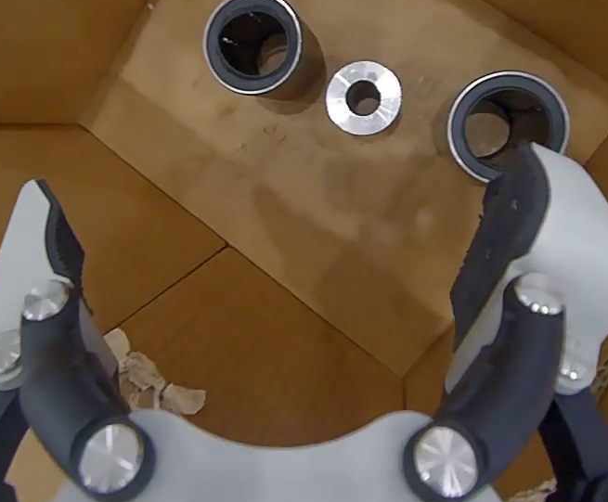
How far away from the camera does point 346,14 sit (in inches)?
9.77

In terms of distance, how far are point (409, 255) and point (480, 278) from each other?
0.192 meters

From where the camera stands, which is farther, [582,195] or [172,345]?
[172,345]

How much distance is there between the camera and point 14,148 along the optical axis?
9.23 inches

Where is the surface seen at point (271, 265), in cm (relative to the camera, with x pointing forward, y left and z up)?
(30.2, 2.3, -0.9)

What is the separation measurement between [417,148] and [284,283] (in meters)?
0.123

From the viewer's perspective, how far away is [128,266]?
0.725ft

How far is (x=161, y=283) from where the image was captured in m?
0.229

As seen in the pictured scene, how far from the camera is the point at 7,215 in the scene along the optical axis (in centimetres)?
19.4

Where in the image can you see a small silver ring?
(363, 97)

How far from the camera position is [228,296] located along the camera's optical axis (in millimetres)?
256

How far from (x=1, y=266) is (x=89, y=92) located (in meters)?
0.243

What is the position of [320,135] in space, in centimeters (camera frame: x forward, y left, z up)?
(27.3, -0.9, 7.2)

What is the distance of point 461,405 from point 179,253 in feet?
0.692

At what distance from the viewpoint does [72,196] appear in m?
0.236

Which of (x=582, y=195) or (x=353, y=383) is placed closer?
(x=582, y=195)

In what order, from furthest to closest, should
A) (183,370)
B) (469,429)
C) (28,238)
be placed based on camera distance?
(183,370) → (28,238) → (469,429)

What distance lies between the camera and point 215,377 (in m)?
0.203
